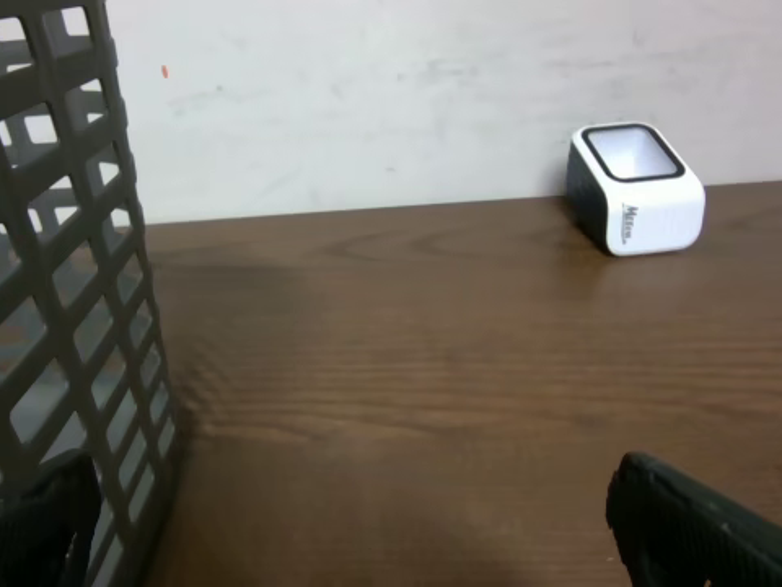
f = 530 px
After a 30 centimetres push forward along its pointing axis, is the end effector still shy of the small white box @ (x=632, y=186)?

yes

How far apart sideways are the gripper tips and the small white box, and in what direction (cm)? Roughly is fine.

right: 24 centimetres

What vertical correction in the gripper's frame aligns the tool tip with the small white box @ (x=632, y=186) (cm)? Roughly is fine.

down: 4 centimetres

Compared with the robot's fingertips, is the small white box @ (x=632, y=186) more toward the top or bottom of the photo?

top

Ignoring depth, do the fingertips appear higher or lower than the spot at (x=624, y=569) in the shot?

higher

